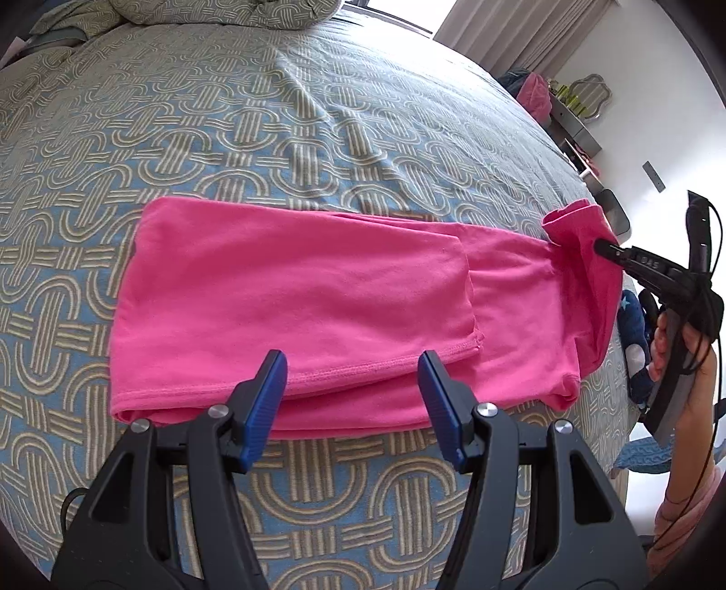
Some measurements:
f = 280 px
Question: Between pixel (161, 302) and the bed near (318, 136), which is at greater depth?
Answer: the bed near (318, 136)

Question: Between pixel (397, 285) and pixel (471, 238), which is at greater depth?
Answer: pixel (471, 238)

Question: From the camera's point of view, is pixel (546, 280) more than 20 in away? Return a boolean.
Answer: false

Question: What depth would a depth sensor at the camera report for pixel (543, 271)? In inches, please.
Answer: 10.9 in

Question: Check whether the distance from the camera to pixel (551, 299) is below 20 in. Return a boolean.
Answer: true

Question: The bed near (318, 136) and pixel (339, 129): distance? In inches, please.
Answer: 1.5 in

